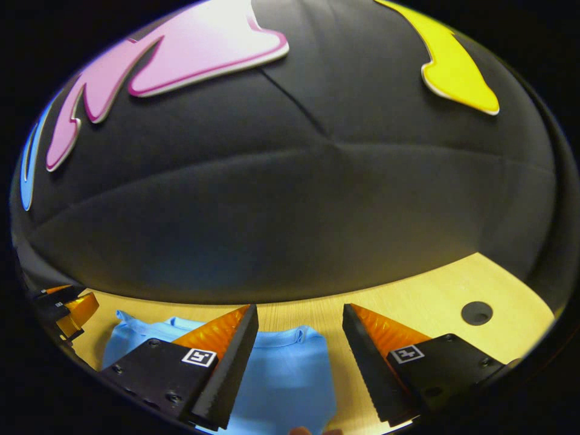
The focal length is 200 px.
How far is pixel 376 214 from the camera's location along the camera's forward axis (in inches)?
7.12

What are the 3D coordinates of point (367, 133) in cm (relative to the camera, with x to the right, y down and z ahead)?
(6.6, -8.3, 14.2)

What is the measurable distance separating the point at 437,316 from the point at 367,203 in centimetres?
18.2

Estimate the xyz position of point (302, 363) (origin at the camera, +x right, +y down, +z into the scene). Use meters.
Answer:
(0.011, 0.174, 0.148)

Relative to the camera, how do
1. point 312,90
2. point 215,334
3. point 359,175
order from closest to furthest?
point 215,334 → point 312,90 → point 359,175

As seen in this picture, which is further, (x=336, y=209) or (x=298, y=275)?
(x=298, y=275)

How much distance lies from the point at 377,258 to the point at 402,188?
10.1 cm

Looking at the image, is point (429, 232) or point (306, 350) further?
point (429, 232)

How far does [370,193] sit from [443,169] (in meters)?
0.099

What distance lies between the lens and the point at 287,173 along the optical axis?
0.157 m

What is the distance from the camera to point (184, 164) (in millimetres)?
145

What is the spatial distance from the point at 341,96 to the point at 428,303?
0.914 ft

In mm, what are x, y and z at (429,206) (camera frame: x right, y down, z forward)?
(158, -16, 177)

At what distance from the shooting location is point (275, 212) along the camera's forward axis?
17.5cm

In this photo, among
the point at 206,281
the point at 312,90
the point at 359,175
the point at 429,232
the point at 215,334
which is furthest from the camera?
the point at 206,281

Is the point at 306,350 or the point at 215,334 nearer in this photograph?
the point at 215,334

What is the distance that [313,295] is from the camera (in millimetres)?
247

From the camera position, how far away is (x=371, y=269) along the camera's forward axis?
0.222m

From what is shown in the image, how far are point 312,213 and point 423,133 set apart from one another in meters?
0.147

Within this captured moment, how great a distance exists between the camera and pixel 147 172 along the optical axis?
14.4 cm

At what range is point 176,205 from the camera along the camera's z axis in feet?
0.538

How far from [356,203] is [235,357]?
168mm

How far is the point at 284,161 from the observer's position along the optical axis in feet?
0.499
